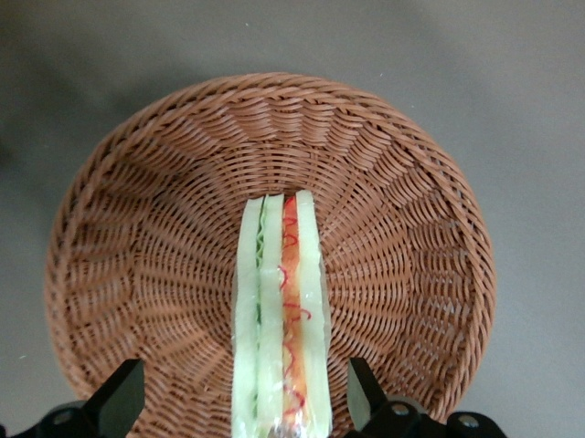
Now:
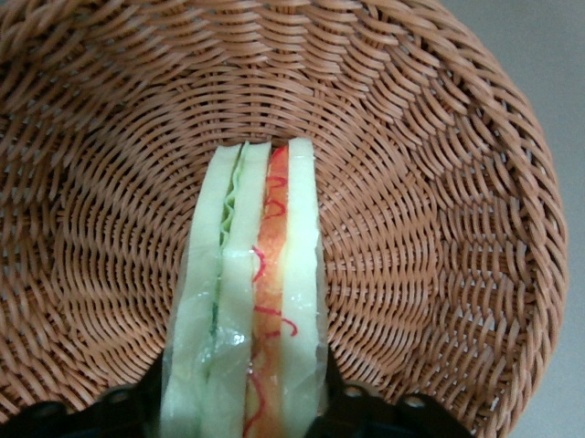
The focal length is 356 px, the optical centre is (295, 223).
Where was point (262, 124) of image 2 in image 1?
[276, 181]
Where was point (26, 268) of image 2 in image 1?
[117, 294]
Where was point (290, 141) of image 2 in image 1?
[296, 193]
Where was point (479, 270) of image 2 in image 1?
[439, 270]
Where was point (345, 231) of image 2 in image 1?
[341, 250]
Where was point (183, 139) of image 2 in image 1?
[221, 195]
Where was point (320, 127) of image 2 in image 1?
[316, 179]
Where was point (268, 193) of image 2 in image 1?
[285, 230]
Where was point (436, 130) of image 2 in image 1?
[396, 175]
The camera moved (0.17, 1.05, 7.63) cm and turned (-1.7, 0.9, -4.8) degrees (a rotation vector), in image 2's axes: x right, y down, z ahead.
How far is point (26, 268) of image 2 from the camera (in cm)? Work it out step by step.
In image 1: (117, 294)
Lens distortion: small
With the camera's turn undone = (117, 294) rotated by (1.7, -0.9, 4.8) degrees = (106, 268)
Parallax in x = 106 - 26 = 80 px
Pixels from centre = 106 - 295 = -189 px
Depth = (focal length · move right - pixels from centre · move ahead) / parallax = (356 · 0.17 - (-189) · 7.63) / 80 = (60.52 - (-1442.07)) / 80 = 1502.59 / 80 = 18.8 cm
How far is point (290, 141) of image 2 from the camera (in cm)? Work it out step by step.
In image 1: (296, 193)
Lens distortion: small
With the camera's turn undone = (296, 193) rotated by (1.7, -0.9, 4.8) degrees = (293, 182)
Parallax in y = 182 - 141 = 41 px
Pixels from centre = 182 - 223 = -41 px
Depth = (focal length · move down - pixels from centre · move ahead) / parallax = (356 · 1.05 - (-41) · 7.63) / 41 = (373.8 - (-312.83)) / 41 = 686.63 / 41 = 16.7 cm
